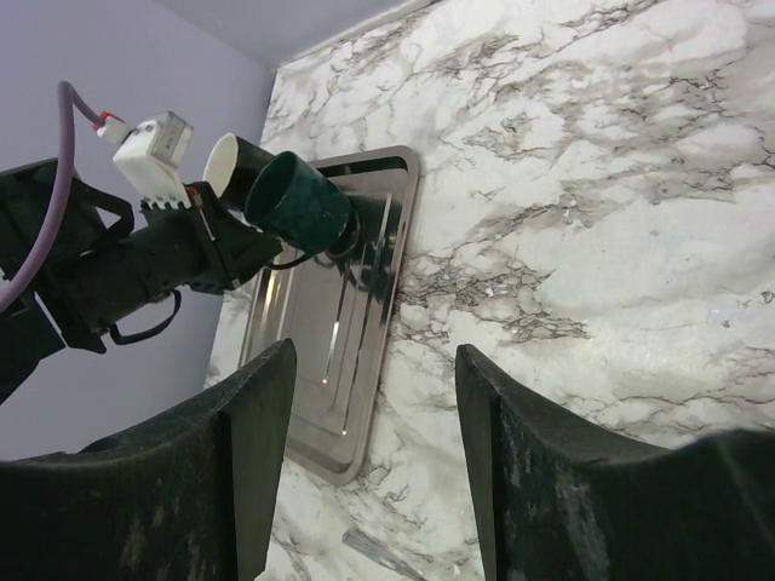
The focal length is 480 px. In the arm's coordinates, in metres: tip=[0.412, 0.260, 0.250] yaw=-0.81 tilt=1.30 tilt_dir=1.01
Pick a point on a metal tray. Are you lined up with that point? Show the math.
Metal tray: pixel (332, 305)
Going straight down, the gripper lands at: (625, 405)
Error right in the image ≈ -0.291 m
Error up in the image ≈ 0.134 m
Image right, in the arm's axes = (cos(yaw), sin(yaw)) = (cos(-0.81), sin(-0.81)) = (0.689, -0.724)
Image up, in the arm's axes = (-sin(yaw), cos(yaw)) = (0.724, 0.689)
Move = error right × image right + error up × image up = -0.291 × (0.689, -0.724) + 0.134 × (0.724, 0.689) = (-0.103, 0.303) m
New position = tip + move = (0.412, 0.260) + (-0.103, 0.303) = (0.309, 0.563) m
Length of the move = √((-0.103)² + 0.303²) = 0.320 m
Lined up (within 0.02 m)? 0.320 ≥ 0.02, so no
